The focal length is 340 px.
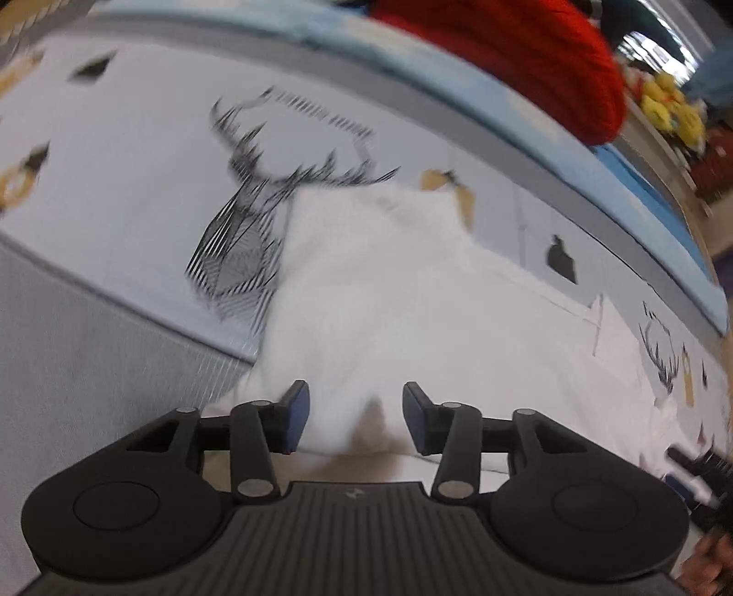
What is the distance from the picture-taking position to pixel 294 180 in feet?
0.853

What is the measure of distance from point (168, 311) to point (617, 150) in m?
1.094

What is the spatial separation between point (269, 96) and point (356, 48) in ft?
0.607

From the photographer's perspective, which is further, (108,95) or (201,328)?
(108,95)

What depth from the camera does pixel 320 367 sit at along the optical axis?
210 mm

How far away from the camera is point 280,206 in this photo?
0.246 meters

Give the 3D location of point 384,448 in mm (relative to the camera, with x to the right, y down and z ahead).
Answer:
(17, 88, 202)

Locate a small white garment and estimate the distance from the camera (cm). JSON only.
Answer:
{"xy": [389, 293], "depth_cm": 24.9}

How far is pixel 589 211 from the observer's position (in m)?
0.448

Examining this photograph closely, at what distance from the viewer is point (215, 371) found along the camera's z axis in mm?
187

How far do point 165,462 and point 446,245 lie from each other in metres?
0.270

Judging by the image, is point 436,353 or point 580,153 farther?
point 580,153

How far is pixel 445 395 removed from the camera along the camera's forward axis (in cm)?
23.2

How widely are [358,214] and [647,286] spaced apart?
21.34 inches

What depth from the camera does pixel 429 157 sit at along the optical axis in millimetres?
333

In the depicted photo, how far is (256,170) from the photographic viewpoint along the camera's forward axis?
0.826 feet

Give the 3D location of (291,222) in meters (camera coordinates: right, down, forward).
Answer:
(-0.049, -0.063, 0.244)

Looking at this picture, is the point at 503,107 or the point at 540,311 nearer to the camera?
the point at 540,311
